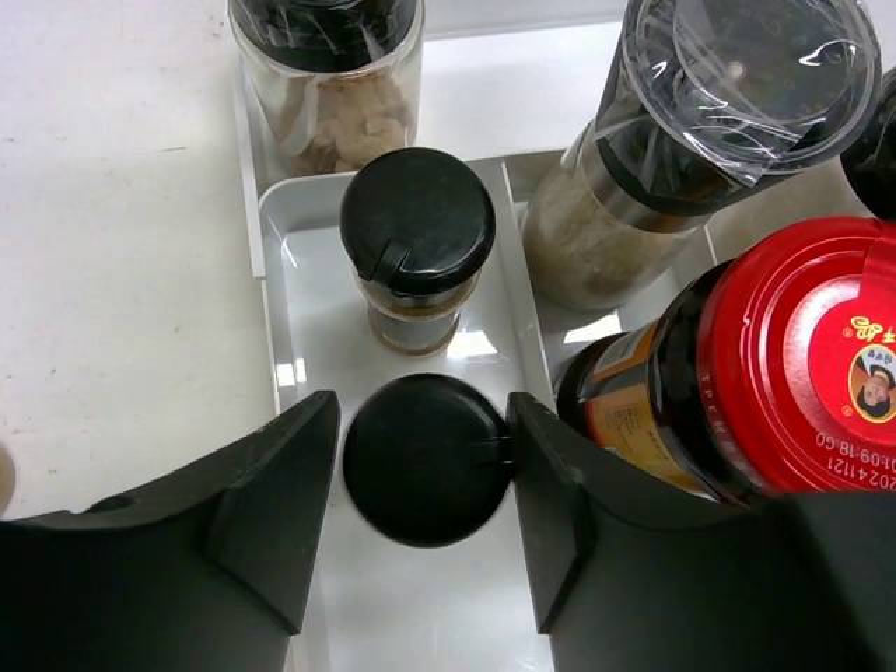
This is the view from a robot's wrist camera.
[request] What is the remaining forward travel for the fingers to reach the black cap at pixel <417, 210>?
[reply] Approx. 34 mm
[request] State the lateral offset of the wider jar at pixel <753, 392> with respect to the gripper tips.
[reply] 66 mm to the right
